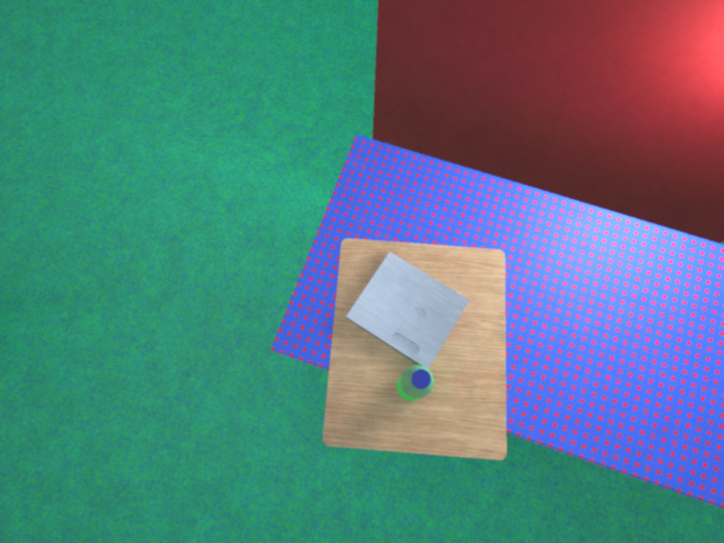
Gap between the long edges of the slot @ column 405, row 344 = 2 centimeters
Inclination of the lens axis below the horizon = 73°
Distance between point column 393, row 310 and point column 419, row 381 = 21 centimeters
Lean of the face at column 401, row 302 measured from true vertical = 90°
